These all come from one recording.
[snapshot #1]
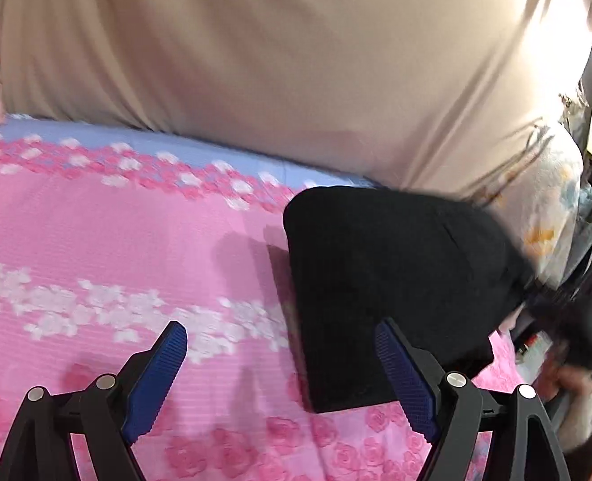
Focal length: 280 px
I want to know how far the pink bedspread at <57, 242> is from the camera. That's 21.9cm.
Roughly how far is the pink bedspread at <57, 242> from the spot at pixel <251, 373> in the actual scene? approx 24.9cm
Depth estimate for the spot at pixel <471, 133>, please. About 56.9cm from the camera.
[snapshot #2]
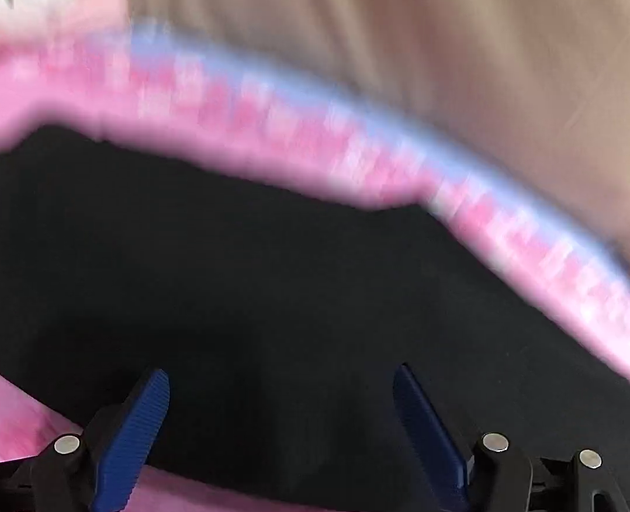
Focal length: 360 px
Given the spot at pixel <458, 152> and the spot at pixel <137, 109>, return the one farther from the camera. The spot at pixel <458, 152>, I'd say.
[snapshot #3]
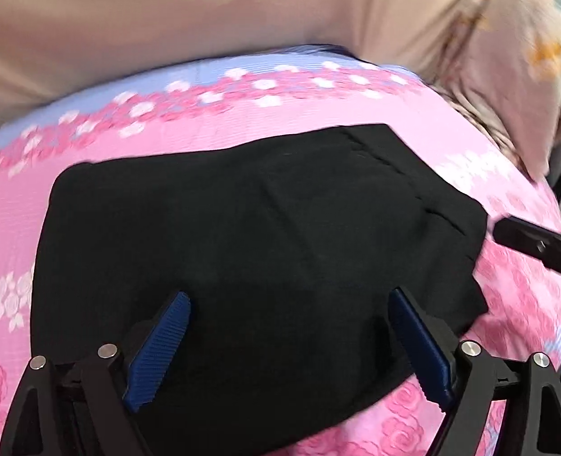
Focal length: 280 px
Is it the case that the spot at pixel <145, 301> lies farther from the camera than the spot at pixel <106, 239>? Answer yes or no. No
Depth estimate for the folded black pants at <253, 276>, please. That's 12.5cm.
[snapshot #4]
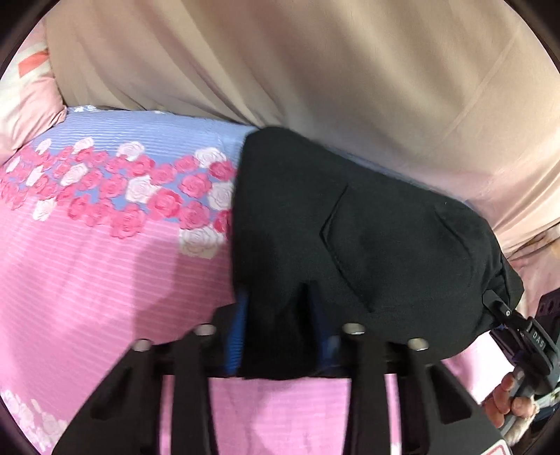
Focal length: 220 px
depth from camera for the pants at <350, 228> That's 18.7cm.
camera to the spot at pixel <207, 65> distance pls Roughly 16.1cm from the viewpoint.
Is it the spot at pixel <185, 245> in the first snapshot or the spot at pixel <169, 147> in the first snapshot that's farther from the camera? The spot at pixel <169, 147> in the first snapshot, by depth.
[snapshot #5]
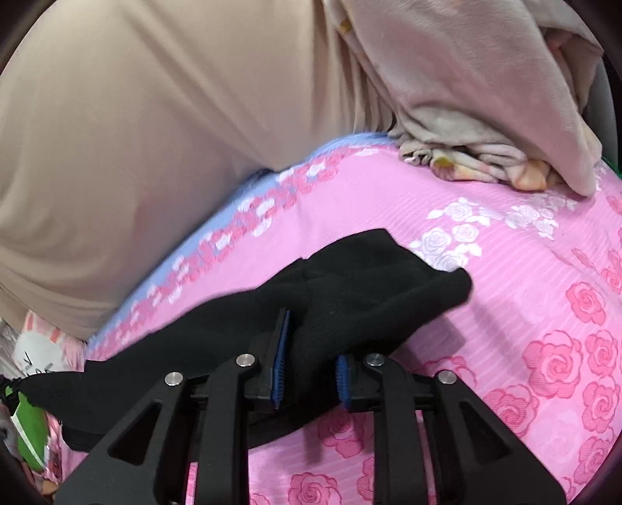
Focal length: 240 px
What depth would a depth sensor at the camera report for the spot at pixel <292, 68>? That's 31.8cm.
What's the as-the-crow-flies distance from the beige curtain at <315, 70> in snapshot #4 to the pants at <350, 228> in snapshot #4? My estimate is 14.8cm.
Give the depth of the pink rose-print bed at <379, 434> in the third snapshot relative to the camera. That's 13.9cm.
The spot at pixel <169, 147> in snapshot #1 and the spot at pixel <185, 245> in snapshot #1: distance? It comes to 26.2cm.
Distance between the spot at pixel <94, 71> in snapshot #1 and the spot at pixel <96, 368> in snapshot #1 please 48.8cm
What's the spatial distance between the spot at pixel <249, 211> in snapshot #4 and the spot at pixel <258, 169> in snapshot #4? Looks like 5.0cm.
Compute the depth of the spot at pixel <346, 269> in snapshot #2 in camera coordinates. The depth is 23.1cm.
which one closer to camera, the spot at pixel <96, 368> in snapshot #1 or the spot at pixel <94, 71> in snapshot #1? The spot at pixel <96, 368> in snapshot #1 is closer to the camera.
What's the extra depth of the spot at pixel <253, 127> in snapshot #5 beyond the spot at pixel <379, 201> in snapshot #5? 14.3cm behind.
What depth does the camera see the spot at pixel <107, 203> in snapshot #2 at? Looks like 19.8cm.
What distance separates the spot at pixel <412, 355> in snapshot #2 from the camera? 20.7cm or so.
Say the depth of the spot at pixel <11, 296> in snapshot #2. Looks like 13.9cm.
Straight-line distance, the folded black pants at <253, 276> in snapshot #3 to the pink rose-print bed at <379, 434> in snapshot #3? Approximately 13.8cm.
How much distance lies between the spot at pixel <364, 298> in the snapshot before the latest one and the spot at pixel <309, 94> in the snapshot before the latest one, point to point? Just about 19.6cm.
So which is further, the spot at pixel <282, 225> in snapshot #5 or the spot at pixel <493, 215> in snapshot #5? I think the spot at pixel <282, 225> in snapshot #5.
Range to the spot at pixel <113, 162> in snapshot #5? Its depth is about 31.2cm.
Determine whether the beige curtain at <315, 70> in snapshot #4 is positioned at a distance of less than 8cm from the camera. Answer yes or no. No
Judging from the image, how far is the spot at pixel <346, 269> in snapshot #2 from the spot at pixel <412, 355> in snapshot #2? About 6.8cm.
